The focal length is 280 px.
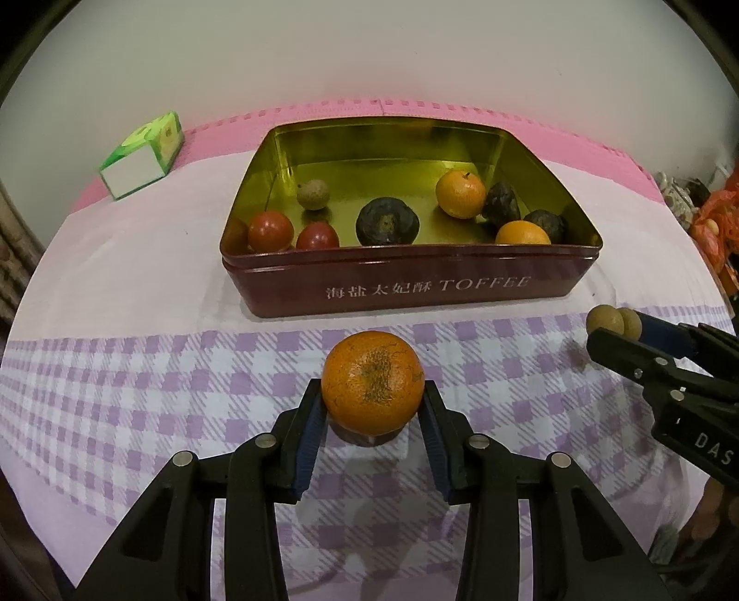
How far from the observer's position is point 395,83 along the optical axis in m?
0.341

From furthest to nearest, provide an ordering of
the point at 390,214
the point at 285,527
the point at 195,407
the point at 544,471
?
1. the point at 390,214
2. the point at 195,407
3. the point at 285,527
4. the point at 544,471

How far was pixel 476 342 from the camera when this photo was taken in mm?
155

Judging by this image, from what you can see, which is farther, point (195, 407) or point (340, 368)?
point (195, 407)

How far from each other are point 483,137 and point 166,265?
1.037ft

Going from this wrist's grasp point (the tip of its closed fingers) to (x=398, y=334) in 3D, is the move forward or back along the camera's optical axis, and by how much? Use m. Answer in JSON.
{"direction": "forward", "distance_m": 0.027}

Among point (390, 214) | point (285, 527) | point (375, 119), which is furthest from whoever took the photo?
point (375, 119)

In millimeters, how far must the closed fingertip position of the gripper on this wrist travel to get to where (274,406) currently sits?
51

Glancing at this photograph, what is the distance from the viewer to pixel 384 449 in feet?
0.409

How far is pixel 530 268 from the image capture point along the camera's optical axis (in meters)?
0.143

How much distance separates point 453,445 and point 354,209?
0.617 ft

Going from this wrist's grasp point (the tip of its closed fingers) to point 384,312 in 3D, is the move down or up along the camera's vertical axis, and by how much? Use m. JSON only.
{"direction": "up", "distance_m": 0.035}

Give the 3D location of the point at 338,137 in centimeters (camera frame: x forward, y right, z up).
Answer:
(23.0, -3.1, 16.5)

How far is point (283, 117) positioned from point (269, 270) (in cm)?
34.8

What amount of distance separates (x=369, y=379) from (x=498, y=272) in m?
0.096

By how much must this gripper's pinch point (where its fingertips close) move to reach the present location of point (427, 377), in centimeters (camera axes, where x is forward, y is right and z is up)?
(1.4, 3.0, 0.1)

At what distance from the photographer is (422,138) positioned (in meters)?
0.236

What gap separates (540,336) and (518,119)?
44.2 centimetres

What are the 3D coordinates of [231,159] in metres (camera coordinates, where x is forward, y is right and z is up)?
(0.270, -0.165, 0.182)

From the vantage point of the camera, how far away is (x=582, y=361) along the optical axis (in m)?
0.148

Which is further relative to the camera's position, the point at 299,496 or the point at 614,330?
the point at 614,330

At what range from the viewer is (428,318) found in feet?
0.536

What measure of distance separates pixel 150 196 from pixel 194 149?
4.60 inches

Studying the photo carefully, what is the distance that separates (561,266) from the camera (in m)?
0.144

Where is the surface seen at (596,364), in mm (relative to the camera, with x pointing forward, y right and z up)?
(146, 154, -35)

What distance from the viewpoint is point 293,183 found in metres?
0.236

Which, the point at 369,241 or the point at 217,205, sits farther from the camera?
the point at 217,205
